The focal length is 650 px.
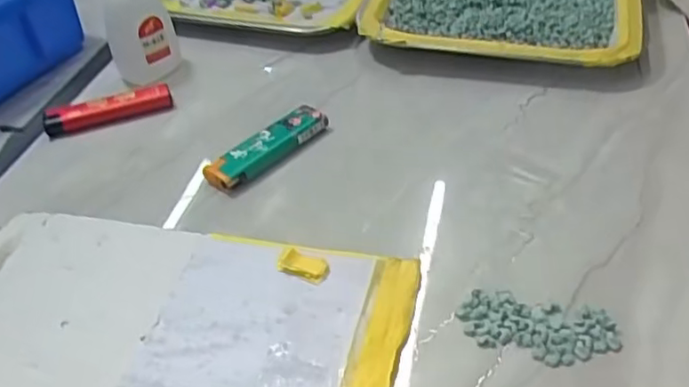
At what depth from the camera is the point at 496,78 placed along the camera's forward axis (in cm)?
42.0

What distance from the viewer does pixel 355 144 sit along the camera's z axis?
0.38 metres

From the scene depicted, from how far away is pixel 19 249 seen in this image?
33.1 centimetres

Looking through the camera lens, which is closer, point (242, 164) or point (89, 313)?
point (89, 313)

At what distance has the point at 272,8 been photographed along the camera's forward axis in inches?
20.57

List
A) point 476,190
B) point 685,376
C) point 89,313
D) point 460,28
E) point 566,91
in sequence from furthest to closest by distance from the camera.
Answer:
1. point 460,28
2. point 566,91
3. point 476,190
4. point 89,313
5. point 685,376

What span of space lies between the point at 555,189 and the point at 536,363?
0.11 metres

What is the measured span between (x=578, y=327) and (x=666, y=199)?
0.10 metres

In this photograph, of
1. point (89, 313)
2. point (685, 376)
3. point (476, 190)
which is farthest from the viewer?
point (476, 190)

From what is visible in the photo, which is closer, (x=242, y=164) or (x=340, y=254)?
(x=340, y=254)

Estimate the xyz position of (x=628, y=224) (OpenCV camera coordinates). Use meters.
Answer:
(0.141, 0.015, 0.320)

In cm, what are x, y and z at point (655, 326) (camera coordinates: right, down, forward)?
(13.2, 5.6, 27.4)

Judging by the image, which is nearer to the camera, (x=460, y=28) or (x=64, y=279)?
(x=64, y=279)

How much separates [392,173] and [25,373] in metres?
0.20

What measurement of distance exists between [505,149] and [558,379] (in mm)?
148

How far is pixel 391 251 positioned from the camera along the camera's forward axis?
1.039 feet

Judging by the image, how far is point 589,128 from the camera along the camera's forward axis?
0.38 m

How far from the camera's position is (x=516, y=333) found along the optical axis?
27.2cm

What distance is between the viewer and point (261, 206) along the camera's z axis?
1.136 feet

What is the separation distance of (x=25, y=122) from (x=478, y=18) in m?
0.32

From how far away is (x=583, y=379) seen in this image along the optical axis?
0.841ft

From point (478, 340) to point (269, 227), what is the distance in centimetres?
12.1

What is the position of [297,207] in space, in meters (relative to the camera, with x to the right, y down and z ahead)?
(-0.025, 0.008, 0.343)
